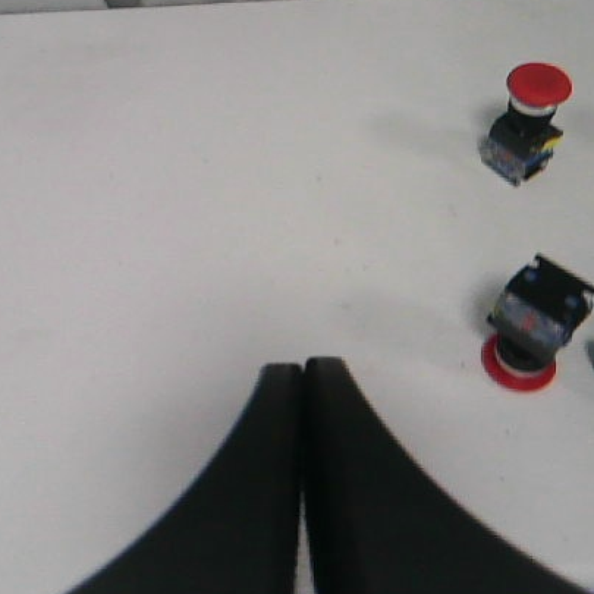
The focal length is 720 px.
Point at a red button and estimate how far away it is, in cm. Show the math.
Location: (539, 84)
Edge pixels: (508, 85), (571, 85)
Size in the image = 571 - 508 = 63 px
Physical size ≈ 3.5 cm
Depth = focal length × physical size / size in the image = 720 × 3.5 / 63 = 40.0 cm
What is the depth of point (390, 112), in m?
0.532
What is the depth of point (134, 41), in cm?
58.0
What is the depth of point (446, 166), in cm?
49.8
